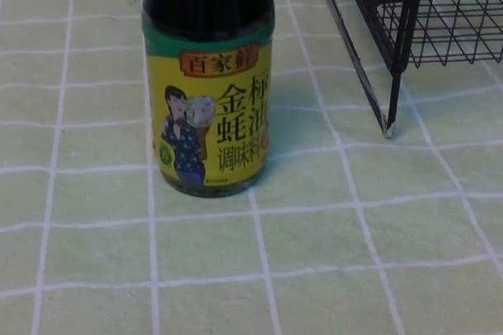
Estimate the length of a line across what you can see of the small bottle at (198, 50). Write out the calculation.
Real size ≈ 5.3 cm
Edges: (146, 50), (270, 50)
Size in pixels = 270 - 146 = 124 px
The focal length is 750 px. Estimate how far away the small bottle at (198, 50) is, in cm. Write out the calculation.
Depth = focal length × real size / size in pixels = 750 × 5.3 / 124 = 32.1 cm
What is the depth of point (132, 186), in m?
0.375
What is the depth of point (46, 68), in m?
0.456
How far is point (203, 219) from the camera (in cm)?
35.6
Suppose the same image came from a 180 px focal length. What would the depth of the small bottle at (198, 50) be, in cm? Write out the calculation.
Depth = focal length × real size / size in pixels = 180 × 5.3 / 124 = 7.7 cm
